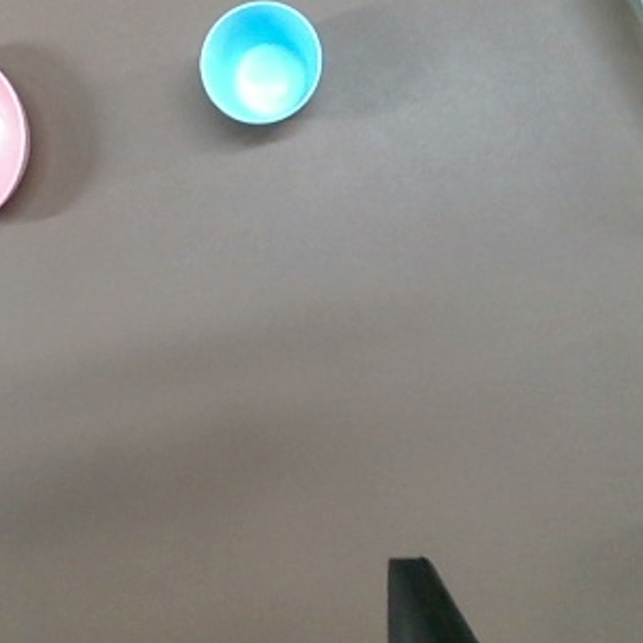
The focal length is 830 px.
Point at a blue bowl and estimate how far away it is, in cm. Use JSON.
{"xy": [262, 52], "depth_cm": 58.4}
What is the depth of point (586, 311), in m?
0.58
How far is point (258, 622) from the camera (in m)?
0.64
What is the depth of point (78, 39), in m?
0.62
